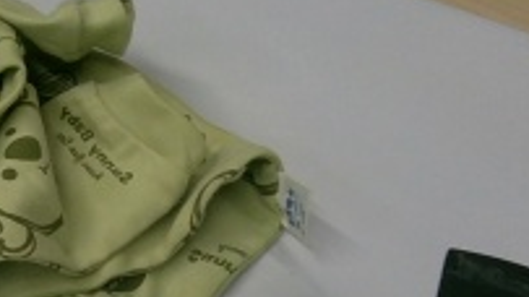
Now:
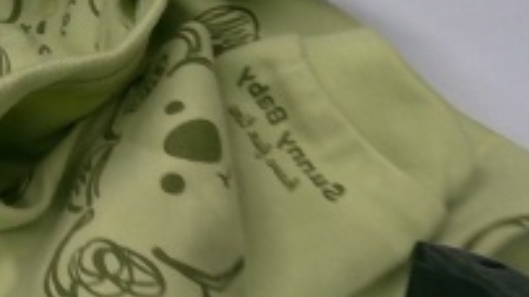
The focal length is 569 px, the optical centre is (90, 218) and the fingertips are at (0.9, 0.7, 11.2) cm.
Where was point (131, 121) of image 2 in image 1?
out of view
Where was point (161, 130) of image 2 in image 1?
[3, 146]
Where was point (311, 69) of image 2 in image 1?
[102, 102]
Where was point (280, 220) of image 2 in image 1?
[92, 198]
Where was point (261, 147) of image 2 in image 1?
[77, 155]
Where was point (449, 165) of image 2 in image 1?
[188, 150]
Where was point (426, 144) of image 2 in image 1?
[173, 139]
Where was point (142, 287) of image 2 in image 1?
out of view
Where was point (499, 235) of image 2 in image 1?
[212, 186]
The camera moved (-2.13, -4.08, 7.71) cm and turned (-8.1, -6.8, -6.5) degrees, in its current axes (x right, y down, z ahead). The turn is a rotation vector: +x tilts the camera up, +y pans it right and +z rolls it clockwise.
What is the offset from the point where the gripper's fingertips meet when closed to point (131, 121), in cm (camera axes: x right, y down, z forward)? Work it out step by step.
Same point in image 1: out of view, so can't triangulate
Depth ≈ 15.9 cm
Right of the camera = (x − centre x) × depth ÷ focal length = (131 − 90) × 15.9 ÷ 569 = 1.1 cm
Down from the camera = (y − centre y) × depth ÷ focal length = (121 − 218) × 15.9 ÷ 569 = -2.7 cm
From the fingertips = (right, down, depth) − fingertips = (1.1, -2.7, 15.9) − (0.9, 0.7, 11.2) = (0.2, -3.4, 4.7) cm
Between the fingers? no
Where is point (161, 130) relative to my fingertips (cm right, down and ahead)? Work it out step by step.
Same point in image 1: (3, 146)
Lens distortion: small
Without the rotation = (3, 146) rotated by (8.1, 6.8, 6.5) degrees = (83, 58)
Shift in x = 83 − 161 = -78 px
Pixels from centre = 83 − 90 = -7 px
Depth = (focal length × move right − pixels from centre × move ahead) ÷ shift = (569 × (-2.13) − (-7) × 7.71) ÷ (-78) = (-1211.97 − (-53.97)) ÷ (-78) = -1158 ÷ (-78) = 14.8 cm
Right of the camera = (x − centre x) × depth ÷ focal length = (161 − 90) × 14.8 ÷ 569 = 1.8 cm
Down from the camera = (y − centre y) × depth ÷ focal length = (130 − 218) × 14.8 ÷ 569 = -2.3 cm
From the fingertips = (right, down, depth) − fingertips = (1.8, -2.3, 14.8) − (0.9, 0.7, 11.2) = (0.9, -3.0, 3.6) cm
Between the fingers? no
